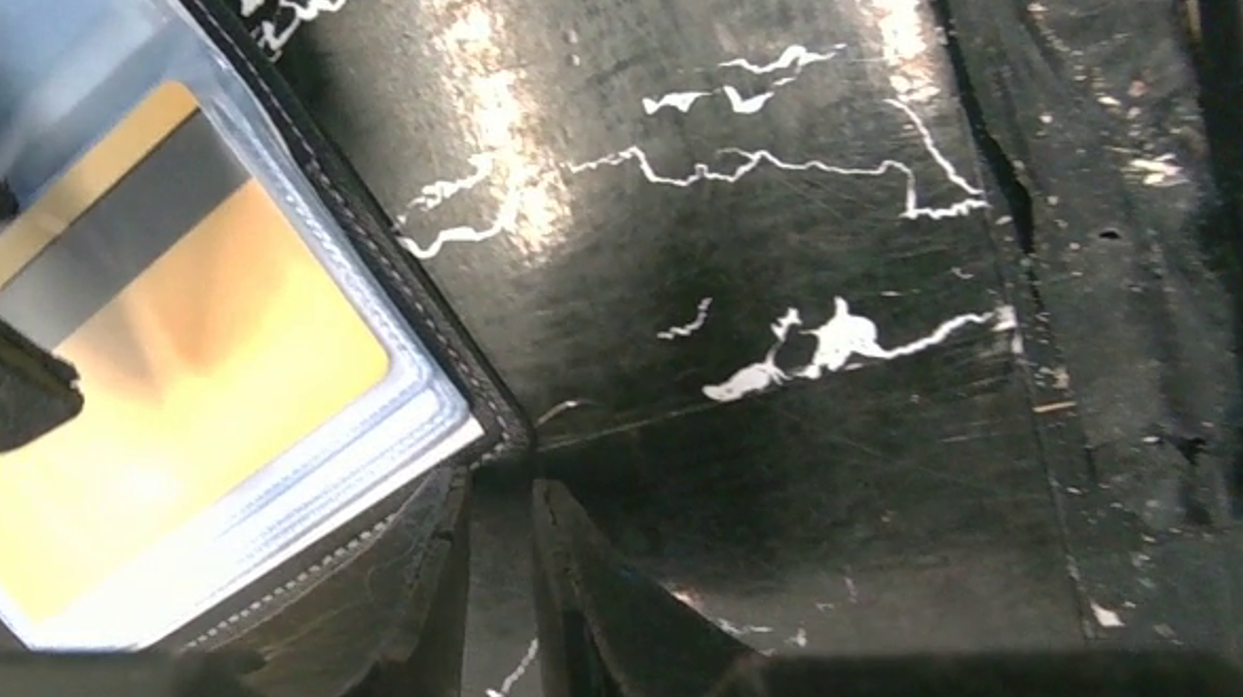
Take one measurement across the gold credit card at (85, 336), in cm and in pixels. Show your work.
Physical size ~ 5.4 cm
Edge pixels: (6, 233), (213, 502)
Size in the image = sqrt((213 - 6)**2 + (502 - 233)**2) = 339 px
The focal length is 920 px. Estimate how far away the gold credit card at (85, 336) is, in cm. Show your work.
Depth = focal length * physical size / size in the image = 920 * 5.4 / 339 = 14.7 cm
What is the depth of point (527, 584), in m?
0.158
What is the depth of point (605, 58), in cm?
13.2
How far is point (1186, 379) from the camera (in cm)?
13.7
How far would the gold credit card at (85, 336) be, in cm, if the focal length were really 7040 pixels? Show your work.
Depth = focal length * physical size / size in the image = 7040 * 5.4 / 339 = 112.1 cm
